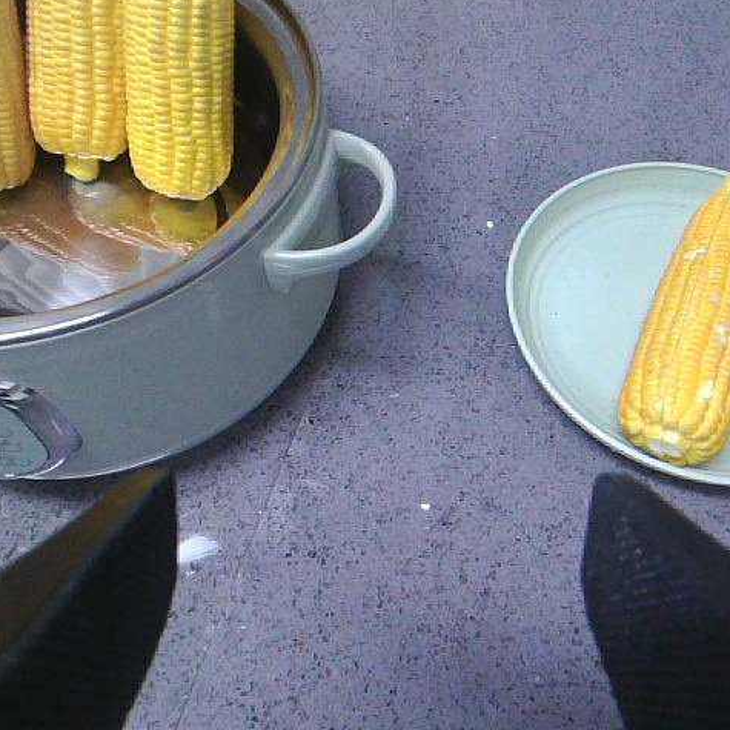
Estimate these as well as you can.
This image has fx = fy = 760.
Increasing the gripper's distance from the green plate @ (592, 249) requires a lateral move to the left.
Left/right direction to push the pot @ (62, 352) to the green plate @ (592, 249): right.
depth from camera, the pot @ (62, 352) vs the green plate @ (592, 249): closer
